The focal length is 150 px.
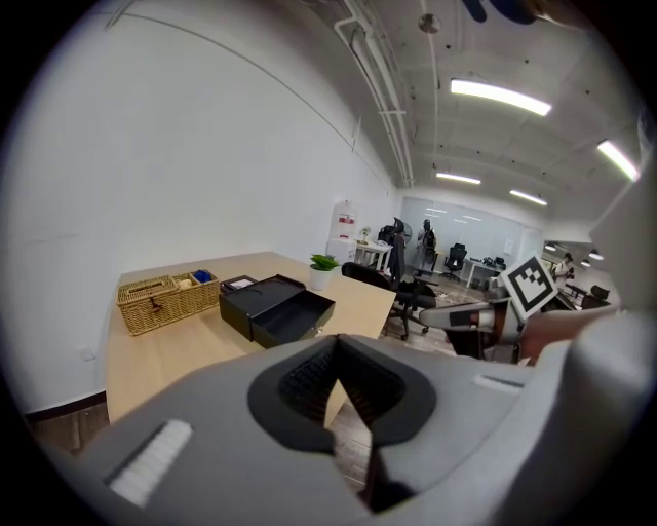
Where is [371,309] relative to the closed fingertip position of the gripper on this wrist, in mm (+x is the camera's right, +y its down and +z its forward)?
(150, 136, 472)

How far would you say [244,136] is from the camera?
766 millimetres

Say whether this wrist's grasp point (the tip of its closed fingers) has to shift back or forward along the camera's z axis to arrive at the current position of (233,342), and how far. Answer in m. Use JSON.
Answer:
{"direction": "forward", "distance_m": 0.206}

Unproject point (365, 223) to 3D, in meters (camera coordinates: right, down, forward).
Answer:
(0.691, -0.754, 2.945)

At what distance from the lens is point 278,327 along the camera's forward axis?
401mm

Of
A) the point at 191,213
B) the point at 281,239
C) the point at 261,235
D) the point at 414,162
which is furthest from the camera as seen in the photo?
the point at 414,162

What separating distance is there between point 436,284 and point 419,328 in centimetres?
78.3

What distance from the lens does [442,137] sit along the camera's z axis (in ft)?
8.853

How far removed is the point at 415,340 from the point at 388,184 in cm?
371.3

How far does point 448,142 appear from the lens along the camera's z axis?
2811mm

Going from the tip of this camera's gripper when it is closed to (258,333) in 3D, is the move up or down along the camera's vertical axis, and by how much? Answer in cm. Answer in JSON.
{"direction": "down", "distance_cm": 11.4}

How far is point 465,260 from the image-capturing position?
3.602 m

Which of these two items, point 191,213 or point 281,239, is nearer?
point 191,213

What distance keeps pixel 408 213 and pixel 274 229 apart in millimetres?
4596

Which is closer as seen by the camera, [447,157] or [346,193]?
[346,193]

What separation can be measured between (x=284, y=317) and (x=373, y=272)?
2.564ft

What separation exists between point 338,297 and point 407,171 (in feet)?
14.074

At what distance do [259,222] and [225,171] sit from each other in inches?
17.04

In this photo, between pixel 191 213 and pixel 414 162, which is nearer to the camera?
pixel 191 213

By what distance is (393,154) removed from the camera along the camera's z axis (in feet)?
11.921

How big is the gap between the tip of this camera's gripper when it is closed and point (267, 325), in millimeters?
355

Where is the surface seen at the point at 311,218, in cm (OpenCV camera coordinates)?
(-20.5, -46.5, 160.6)

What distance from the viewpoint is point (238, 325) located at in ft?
1.137

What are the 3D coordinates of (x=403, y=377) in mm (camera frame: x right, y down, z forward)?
(29, 47, 50)

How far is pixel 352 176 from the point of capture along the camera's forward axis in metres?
2.107

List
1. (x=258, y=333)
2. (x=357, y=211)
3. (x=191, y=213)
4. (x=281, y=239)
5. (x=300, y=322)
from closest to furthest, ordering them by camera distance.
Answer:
1. (x=258, y=333)
2. (x=300, y=322)
3. (x=191, y=213)
4. (x=281, y=239)
5. (x=357, y=211)

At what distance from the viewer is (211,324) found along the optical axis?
351 mm
